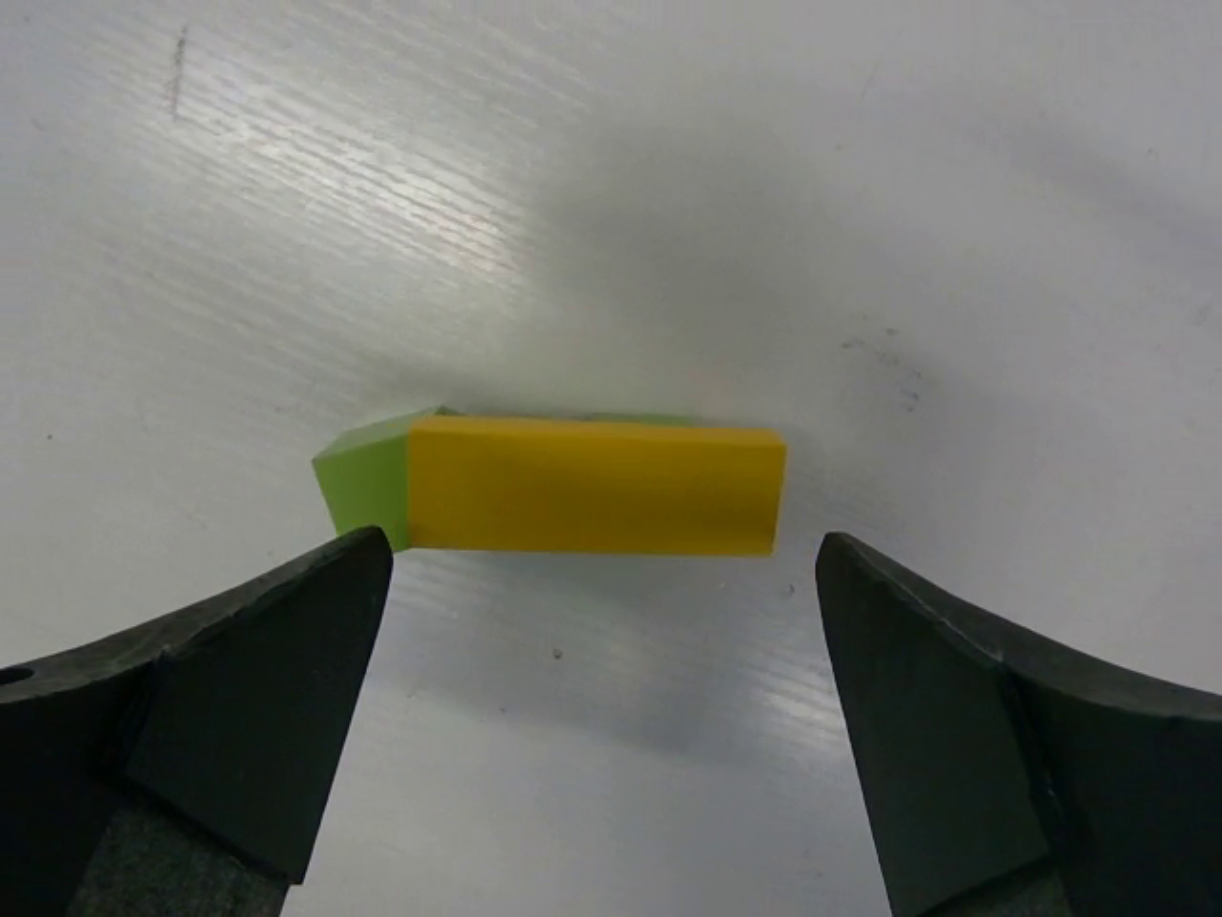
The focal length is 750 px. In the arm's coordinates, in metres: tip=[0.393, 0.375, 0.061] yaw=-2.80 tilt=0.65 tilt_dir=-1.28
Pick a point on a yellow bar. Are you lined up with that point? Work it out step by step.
Yellow bar: pixel (499, 482)
Where the gripper would land if lowered vertically: (598, 541)
Offset right in the image ≈ -0.020 m
Offset up in the image ≈ 0.013 m
Image right, in the arm's axes = (cos(yaw), sin(yaw)) = (cos(-2.80), sin(-2.80)) = (-0.942, -0.335)
Image up, in the arm's axes = (-sin(yaw), cos(yaw)) = (0.335, -0.942)
Move = offset right × image right + offset up × image up = -0.020 × (-0.942, -0.335) + 0.013 × (0.335, -0.942) = (0.023, -0.006) m
Goal = tip + move = (0.393, 0.375) + (0.023, -0.006) = (0.416, 0.369) m
Distance to move = √(0.023² + (-0.006)²) = 0.024 m
Lined up (within 0.02 m)? 0.024 ≥ 0.02, so no
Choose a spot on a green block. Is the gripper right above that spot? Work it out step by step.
Green block: pixel (363, 467)
Where the gripper would land if lowered vertically: (598, 541)
Offset right in the image ≈ -0.049 m
Offset up in the image ≈ 0.014 m
Image right, in the arm's axes = (cos(yaw), sin(yaw)) = (cos(-2.80), sin(-2.80)) = (-0.942, -0.335)
Image up, in the arm's axes = (-sin(yaw), cos(yaw)) = (0.335, -0.942)
Move = offset right × image right + offset up × image up = -0.049 × (-0.942, -0.335) + 0.014 × (0.335, -0.942) = (0.051, 0.003) m
Goal = tip + move = (0.393, 0.375) + (0.051, 0.003) = (0.444, 0.378) m
Distance to move = √(0.051² + 0.003²) = 0.051 m
Lined up (within 0.02 m)? 0.051 ≥ 0.02, so no
